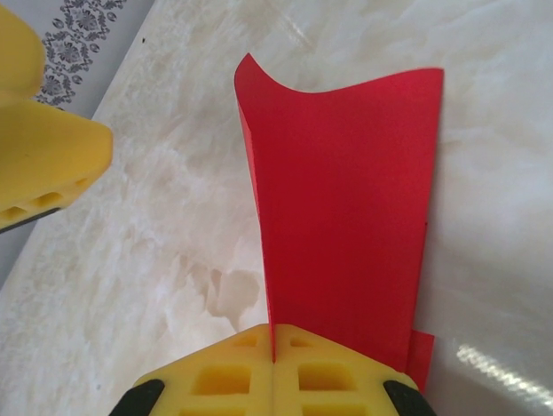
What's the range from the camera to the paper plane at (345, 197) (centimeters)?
approx. 13 cm
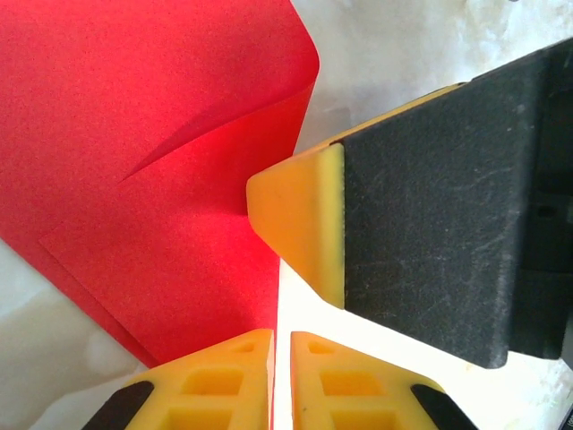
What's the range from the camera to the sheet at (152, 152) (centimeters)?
approx. 9 cm
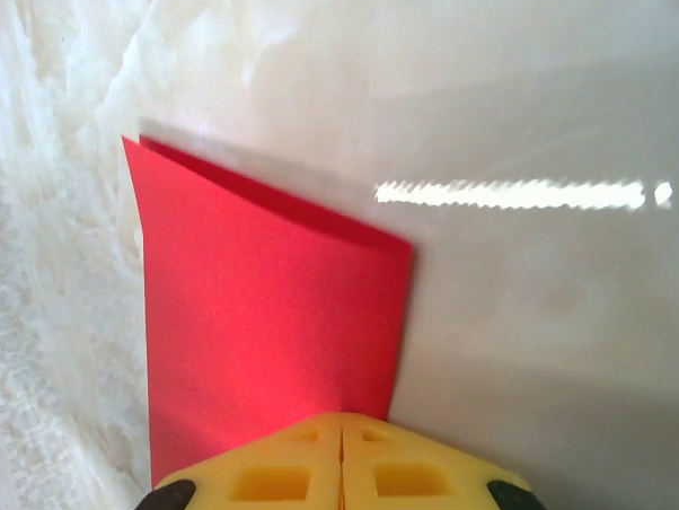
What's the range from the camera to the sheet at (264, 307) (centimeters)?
approx. 10 cm
